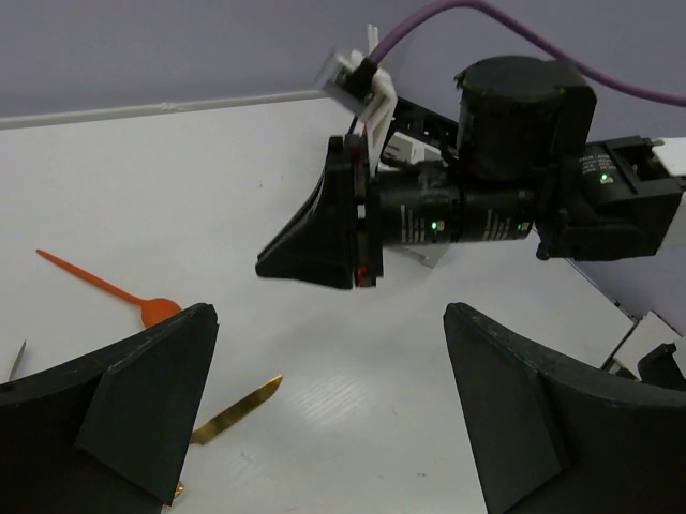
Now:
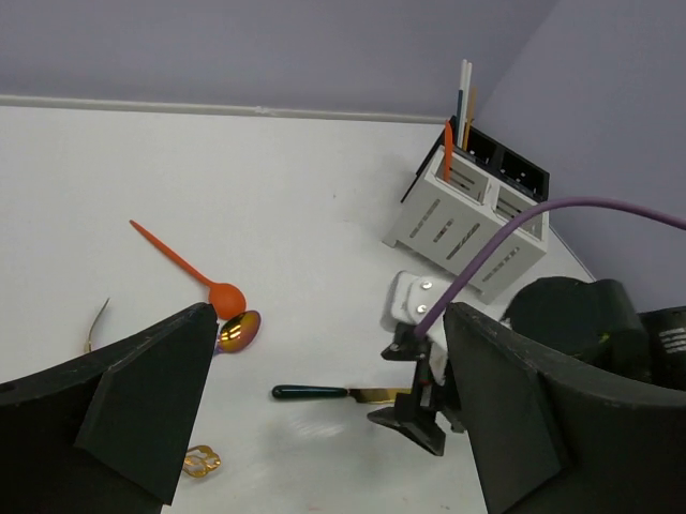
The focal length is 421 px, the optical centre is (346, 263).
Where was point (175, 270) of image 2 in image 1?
[98, 295]
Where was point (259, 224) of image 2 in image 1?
[184, 228]
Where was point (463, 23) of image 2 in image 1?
out of view
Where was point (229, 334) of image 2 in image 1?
hidden
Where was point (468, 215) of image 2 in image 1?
hidden
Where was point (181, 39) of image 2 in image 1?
[55, 38]
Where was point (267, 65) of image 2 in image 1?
[162, 57]
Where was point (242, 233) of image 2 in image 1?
[167, 242]
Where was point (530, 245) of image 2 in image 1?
hidden
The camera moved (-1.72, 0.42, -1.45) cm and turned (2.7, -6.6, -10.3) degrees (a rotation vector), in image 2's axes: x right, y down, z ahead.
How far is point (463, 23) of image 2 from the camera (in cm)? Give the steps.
Same point in image 1: out of view, so can't triangulate
Depth: about 77.8 cm
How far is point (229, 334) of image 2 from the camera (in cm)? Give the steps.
Same point in image 1: hidden, so can't triangulate
Depth: about 43.1 cm
